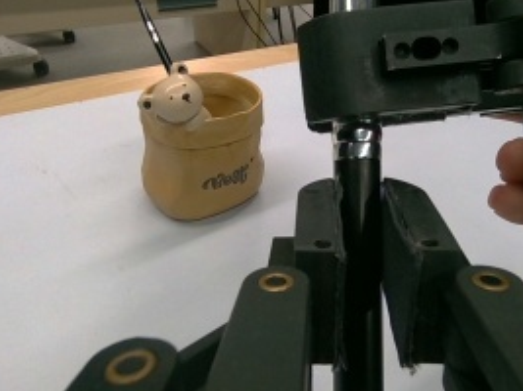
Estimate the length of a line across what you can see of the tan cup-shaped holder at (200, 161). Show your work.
Real size ≈ 7.2 cm
Opposite edges: (145, 147), (258, 144)
Size in pixels = √((258 − 145)² + (147 − 144)²) = 113 px
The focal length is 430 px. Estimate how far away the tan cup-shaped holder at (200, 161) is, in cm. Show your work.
Depth = focal length × real size / size in pixels = 430 × 7.2 / 113 = 27.4 cm
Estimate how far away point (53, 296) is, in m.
0.236
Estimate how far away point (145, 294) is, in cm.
24.4
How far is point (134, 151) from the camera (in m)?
0.349
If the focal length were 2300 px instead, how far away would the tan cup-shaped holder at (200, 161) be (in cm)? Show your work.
Depth = focal length × real size / size in pixels = 2300 × 7.2 / 113 = 146.5 cm
